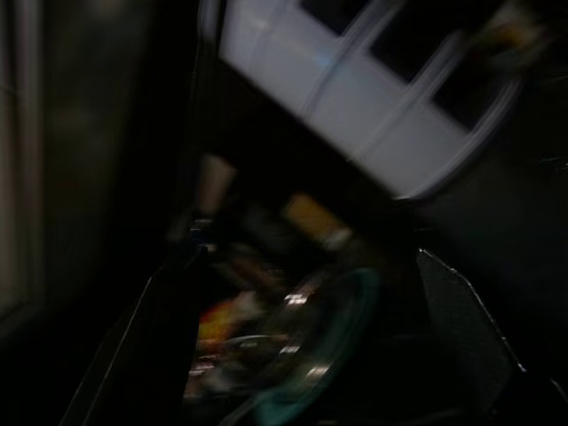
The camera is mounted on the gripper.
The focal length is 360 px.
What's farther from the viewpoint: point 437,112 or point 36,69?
Point 36,69
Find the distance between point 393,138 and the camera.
0.492 m
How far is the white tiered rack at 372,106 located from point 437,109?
0.082 m
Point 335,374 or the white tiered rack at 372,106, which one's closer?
Point 335,374
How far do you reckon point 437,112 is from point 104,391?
0.477 m
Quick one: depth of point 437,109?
0.452 m
